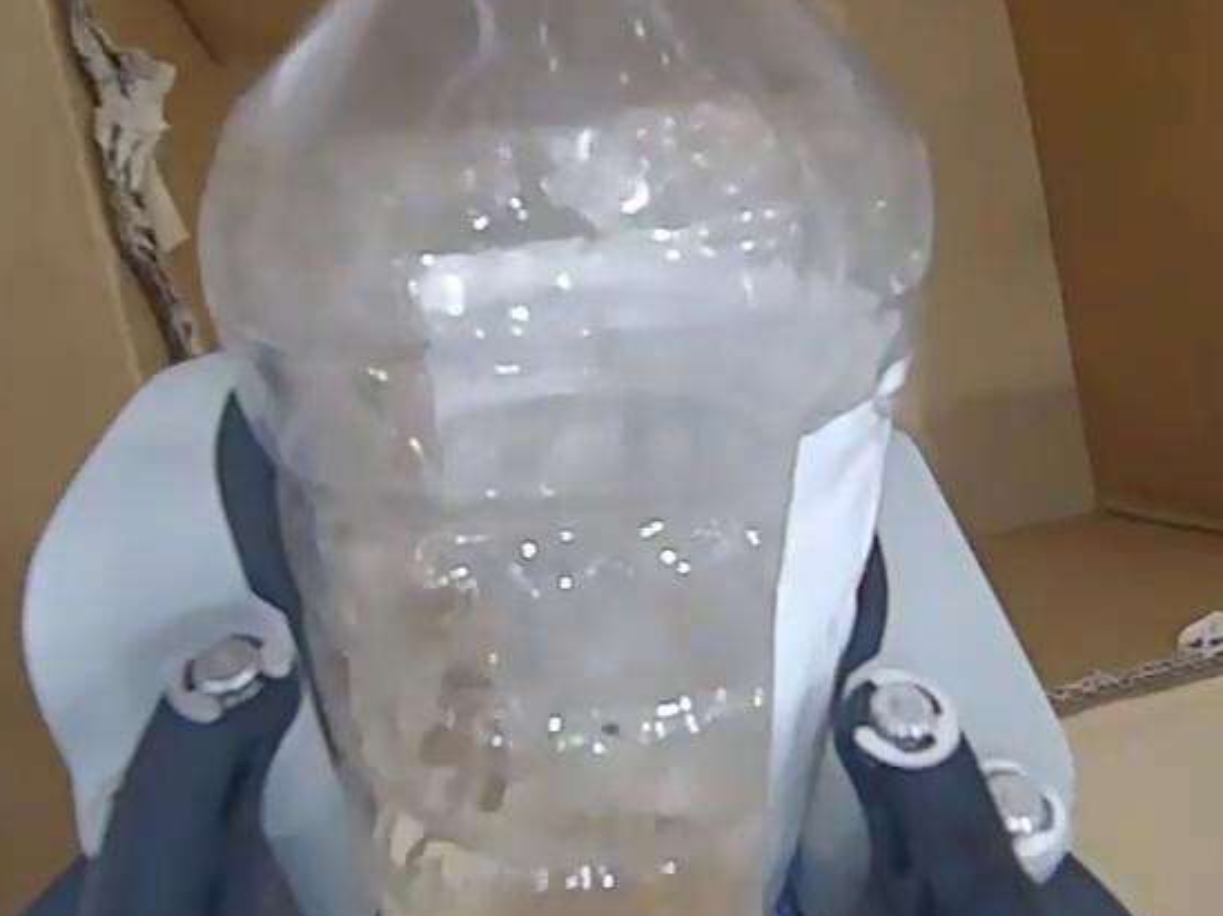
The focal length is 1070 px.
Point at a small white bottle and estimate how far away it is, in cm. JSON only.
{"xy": [564, 237], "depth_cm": 7.9}
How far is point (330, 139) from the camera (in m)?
0.083
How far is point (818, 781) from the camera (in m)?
0.100
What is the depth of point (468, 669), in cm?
9.0
